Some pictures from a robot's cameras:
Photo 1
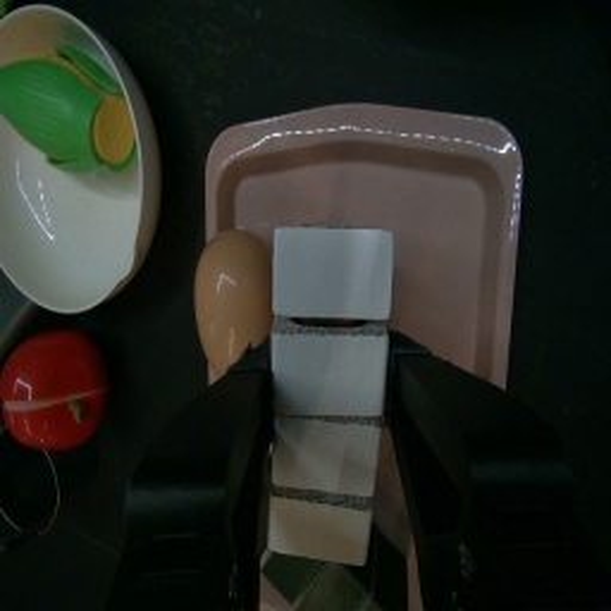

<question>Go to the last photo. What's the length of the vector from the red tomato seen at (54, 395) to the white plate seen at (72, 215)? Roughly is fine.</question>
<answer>Around 0.08 metres.</answer>
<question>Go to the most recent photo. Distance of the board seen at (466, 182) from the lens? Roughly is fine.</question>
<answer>0.17 metres.</answer>
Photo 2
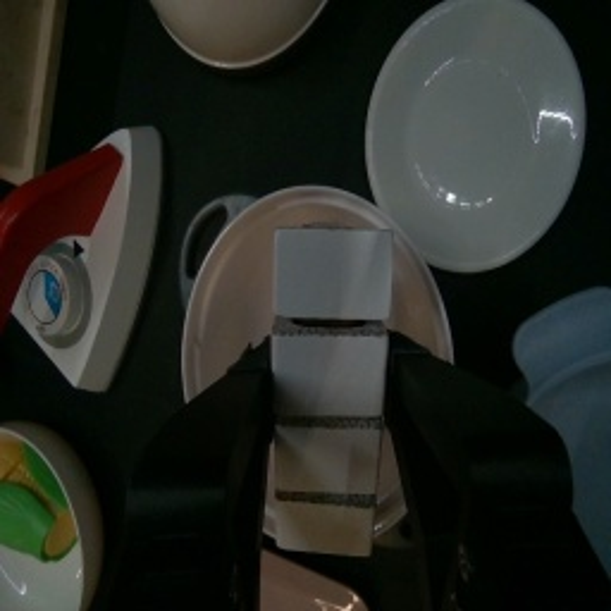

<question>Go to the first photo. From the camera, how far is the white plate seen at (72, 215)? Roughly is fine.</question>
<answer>0.23 metres or so.</answer>
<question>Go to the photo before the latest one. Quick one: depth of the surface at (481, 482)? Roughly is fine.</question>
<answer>0.07 metres or so.</answer>
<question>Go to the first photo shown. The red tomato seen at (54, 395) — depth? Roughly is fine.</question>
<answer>Roughly 0.21 metres from the viewpoint.</answer>
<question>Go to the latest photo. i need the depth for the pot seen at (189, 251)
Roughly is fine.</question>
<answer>0.18 metres from the camera.</answer>
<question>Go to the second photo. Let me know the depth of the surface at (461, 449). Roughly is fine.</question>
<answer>0.07 metres from the camera.</answer>
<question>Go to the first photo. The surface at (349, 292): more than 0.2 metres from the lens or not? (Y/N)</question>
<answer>N</answer>
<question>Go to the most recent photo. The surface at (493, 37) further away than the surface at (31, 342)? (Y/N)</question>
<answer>N</answer>
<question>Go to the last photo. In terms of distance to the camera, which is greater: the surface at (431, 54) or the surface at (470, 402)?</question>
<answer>The surface at (431, 54) is further away.</answer>
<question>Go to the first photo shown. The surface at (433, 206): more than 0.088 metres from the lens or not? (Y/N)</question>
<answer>Y</answer>
